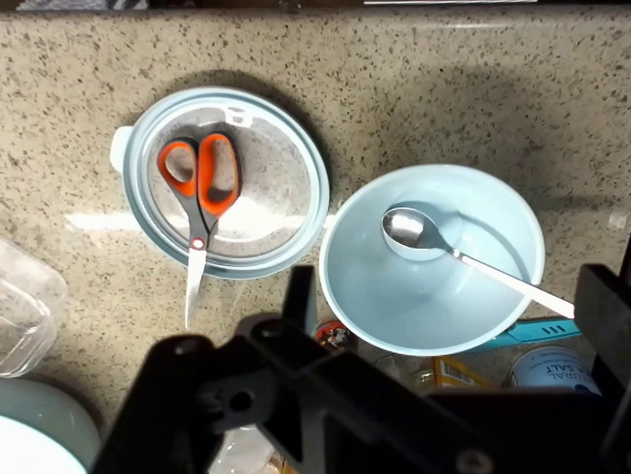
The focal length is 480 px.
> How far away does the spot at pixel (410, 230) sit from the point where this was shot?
Around 44.4 centimetres
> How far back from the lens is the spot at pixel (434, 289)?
Around 46.0 centimetres
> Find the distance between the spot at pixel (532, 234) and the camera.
Around 37.0 centimetres
